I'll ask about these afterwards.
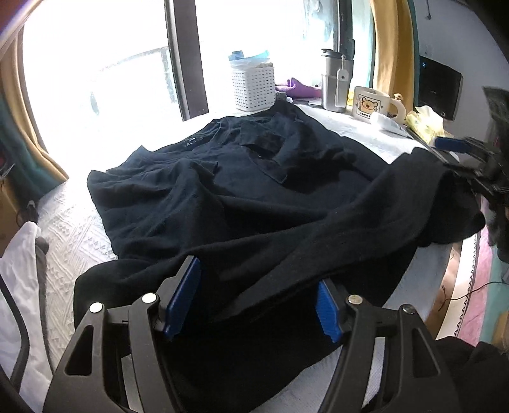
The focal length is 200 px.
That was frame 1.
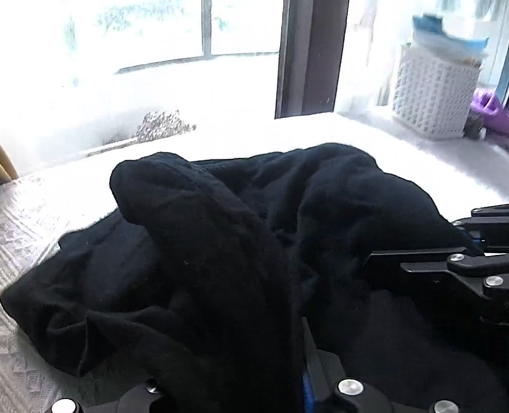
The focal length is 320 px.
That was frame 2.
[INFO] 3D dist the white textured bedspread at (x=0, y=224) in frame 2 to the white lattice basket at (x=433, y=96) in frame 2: 48.6 cm
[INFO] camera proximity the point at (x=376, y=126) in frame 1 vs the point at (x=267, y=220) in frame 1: The point at (x=267, y=220) in frame 1
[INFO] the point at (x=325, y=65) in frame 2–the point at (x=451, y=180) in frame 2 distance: 23.5 cm
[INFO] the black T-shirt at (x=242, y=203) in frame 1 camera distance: 17.8 cm
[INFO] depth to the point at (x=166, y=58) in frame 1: 38.5 cm
